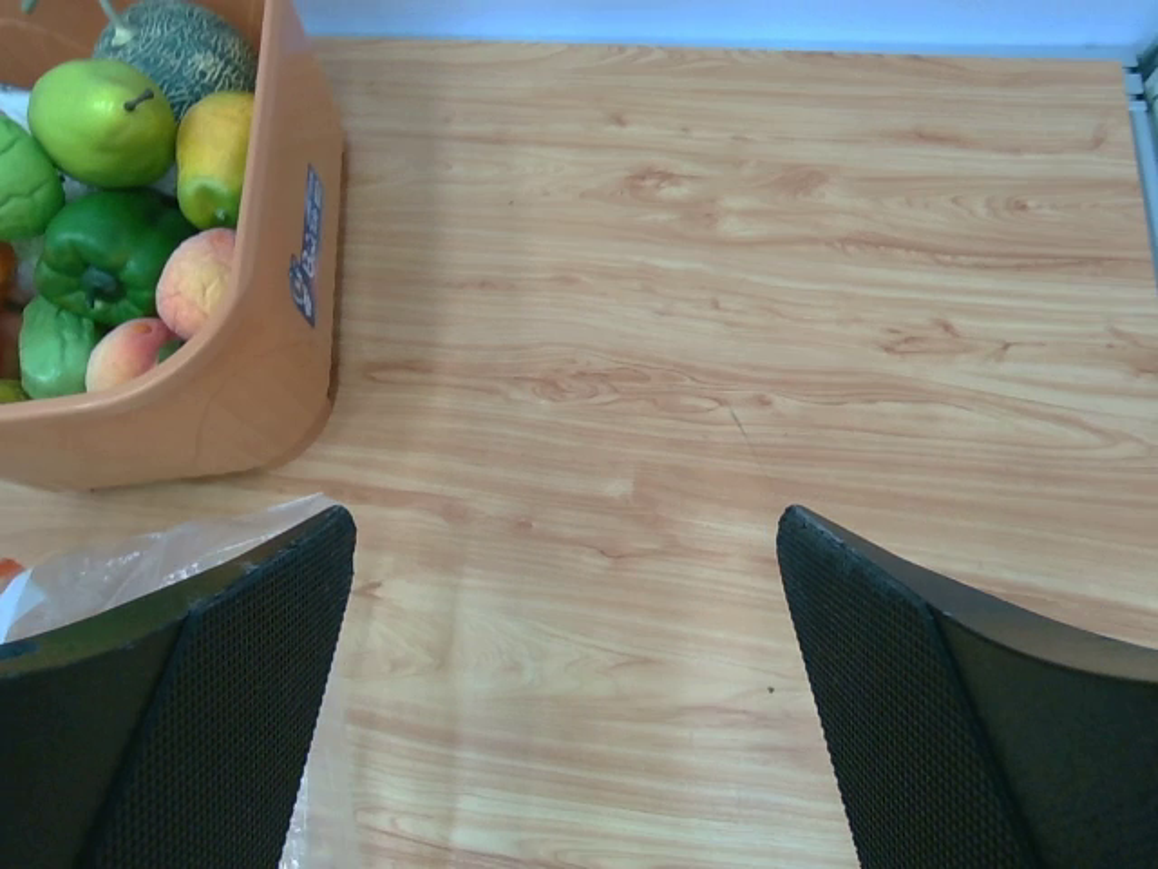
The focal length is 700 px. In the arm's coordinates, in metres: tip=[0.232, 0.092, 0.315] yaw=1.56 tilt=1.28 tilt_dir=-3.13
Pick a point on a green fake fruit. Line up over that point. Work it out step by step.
Green fake fruit: at (29, 181)
Spot straight below the gripper: (620, 663)
Error right in the image ≈ -0.314 m
Error up in the image ≈ 0.242 m
Image right, in the arm's axes = (cos(yaw), sin(yaw)) = (cos(1.56), sin(1.56)) = (0.011, 1.000)
Image up, in the arm's axes = (-sin(yaw), cos(yaw)) = (-1.000, 0.011)
Move = error right · image right + error up · image up = -0.314 · (0.011, 1.000) + 0.242 · (-1.000, 0.011) = (-0.245, -0.311) m
Goal = tip + move = (0.232, 0.092) + (-0.245, -0.311) = (-0.013, -0.219) m
Length of the move = √((-0.245)² + (-0.311)²) = 0.396 m
Lined up already (within 0.02 m)? 0.396 ≥ 0.02, so no
